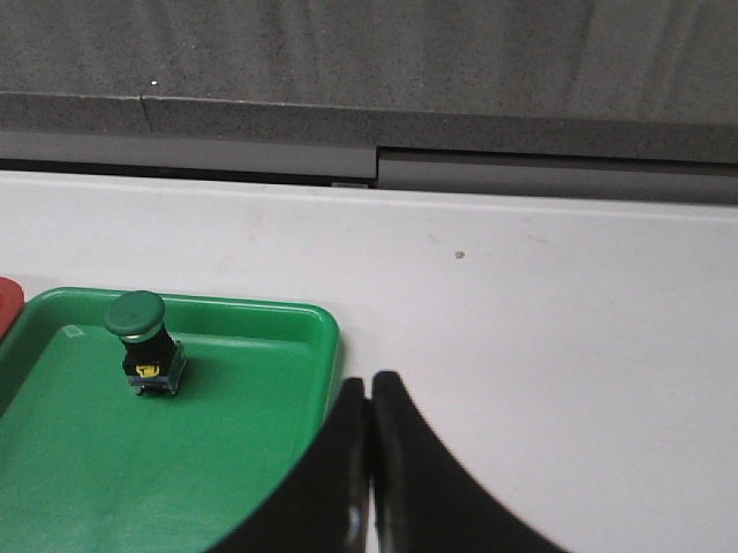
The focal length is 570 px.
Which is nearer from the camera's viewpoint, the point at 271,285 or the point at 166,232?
the point at 271,285

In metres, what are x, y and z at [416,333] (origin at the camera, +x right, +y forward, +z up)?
(0.042, 0.463, -0.058)

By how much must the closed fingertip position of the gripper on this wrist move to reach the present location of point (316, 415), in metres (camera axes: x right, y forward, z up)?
(-0.036, 0.265, -0.070)

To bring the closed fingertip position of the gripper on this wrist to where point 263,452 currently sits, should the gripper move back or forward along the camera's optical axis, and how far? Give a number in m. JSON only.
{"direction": "forward", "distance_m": 0.272}

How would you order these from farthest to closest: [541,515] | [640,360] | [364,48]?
[364,48] > [640,360] > [541,515]

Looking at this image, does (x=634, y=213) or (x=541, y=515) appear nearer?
(x=541, y=515)

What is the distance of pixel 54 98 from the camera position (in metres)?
0.547

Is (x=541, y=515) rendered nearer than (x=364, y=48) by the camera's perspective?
Yes

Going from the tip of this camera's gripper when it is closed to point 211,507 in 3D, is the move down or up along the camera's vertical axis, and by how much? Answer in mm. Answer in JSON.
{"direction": "down", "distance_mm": 122}

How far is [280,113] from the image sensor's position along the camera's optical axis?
0.539 metres

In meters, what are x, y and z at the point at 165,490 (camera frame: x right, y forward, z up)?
(-0.129, 0.369, -0.146)

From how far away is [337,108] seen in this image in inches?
20.87

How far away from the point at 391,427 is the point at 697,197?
23.58 inches

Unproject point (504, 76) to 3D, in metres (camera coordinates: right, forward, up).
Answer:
(0.139, 0.571, 0.187)

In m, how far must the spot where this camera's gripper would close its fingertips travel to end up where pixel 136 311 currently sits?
0.303

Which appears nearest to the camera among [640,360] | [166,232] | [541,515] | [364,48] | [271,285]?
[541,515]

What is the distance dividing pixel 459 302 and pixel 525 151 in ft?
0.548

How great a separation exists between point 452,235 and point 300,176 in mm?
179

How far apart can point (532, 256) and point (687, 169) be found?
184 millimetres

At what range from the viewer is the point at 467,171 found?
1.922 ft

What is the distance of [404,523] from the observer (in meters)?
0.067

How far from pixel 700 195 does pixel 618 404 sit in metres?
0.281

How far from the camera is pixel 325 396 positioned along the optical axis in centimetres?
39.6

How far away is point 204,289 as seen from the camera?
1.633ft

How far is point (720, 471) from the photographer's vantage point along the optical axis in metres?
0.379

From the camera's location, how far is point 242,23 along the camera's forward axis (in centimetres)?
66.7

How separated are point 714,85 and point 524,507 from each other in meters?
0.447
